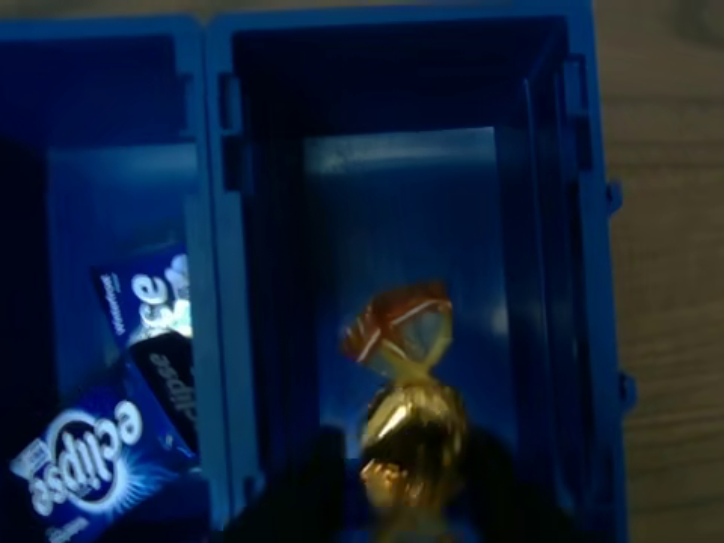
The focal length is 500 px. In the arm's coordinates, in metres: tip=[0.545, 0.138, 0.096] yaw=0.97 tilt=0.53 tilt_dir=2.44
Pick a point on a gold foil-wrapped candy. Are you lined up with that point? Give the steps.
Gold foil-wrapped candy: pixel (415, 430)
Spot straight below the gripper: (415, 427)
Offset right in the picture ≈ -0.001 m
Offset up in the picture ≈ 0.004 m
Picture right, in the arm's axes = (cos(yaw), sin(yaw)) = (cos(0.97), sin(0.97)) = (0.565, 0.825)
Picture up, in the arm's axes = (-sin(yaw), cos(yaw)) = (-0.825, 0.565)
Move = offset right × picture right + offset up × picture up = -0.001 × (0.565, 0.825) + 0.004 × (-0.825, 0.565) = (-0.004, 0.001) m
Goal = tip + move = (0.545, 0.138) + (-0.004, 0.001) = (0.541, 0.139) m
Length of the move = √((-0.004)² + 0.001²) = 0.004 m
Lined up (within 0.02 m)? 0.004 < 0.02, so yes
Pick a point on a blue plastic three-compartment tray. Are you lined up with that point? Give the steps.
Blue plastic three-compartment tray: pixel (582, 272)
Spot straight below the gripper: (415, 427)
Offset right in the picture ≈ 0.044 m
Offset up in the picture ≈ 0.034 m
Picture right, in the arm's axes = (cos(yaw), sin(yaw)) = (cos(0.97), sin(0.97)) = (0.565, 0.825)
Picture up, in the arm's axes = (-sin(yaw), cos(yaw)) = (-0.825, 0.565)
Move = offset right × picture right + offset up × picture up = 0.044 × (0.565, 0.825) + 0.034 × (-0.825, 0.565) = (-0.003, 0.056) m
Goal = tip + move = (0.545, 0.138) + (-0.003, 0.056) = (0.542, 0.194) m
Length of the move = √((-0.003)² + 0.056²) = 0.056 m
Lined up (within 0.02 m)? 0.056 ≥ 0.02, so no
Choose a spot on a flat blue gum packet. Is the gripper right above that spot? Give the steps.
Flat blue gum packet: pixel (131, 408)
Spot straight below the gripper: (415, 427)
Offset right in the picture ≈ -0.081 m
Offset up in the picture ≈ -0.009 m (measured parallel to the ground, though from here the point appears above the landing spot)
Picture right, in the arm's axes = (cos(yaw), sin(yaw)) = (cos(0.97), sin(0.97)) = (0.565, 0.825)
Picture up, in the arm's axes = (-sin(yaw), cos(yaw)) = (-0.825, 0.565)
Move = offset right × picture right + offset up × picture up = -0.081 × (0.565, 0.825) + (-0.009) × (-0.825, 0.565) = (-0.038, -0.072) m
Goal = tip + move = (0.545, 0.138) + (-0.038, -0.072) = (0.507, 0.066) m
Length of the move = √((-0.038)² + (-0.072)²) = 0.081 m
Lined up (within 0.02 m)? 0.081 ≥ 0.02, so no
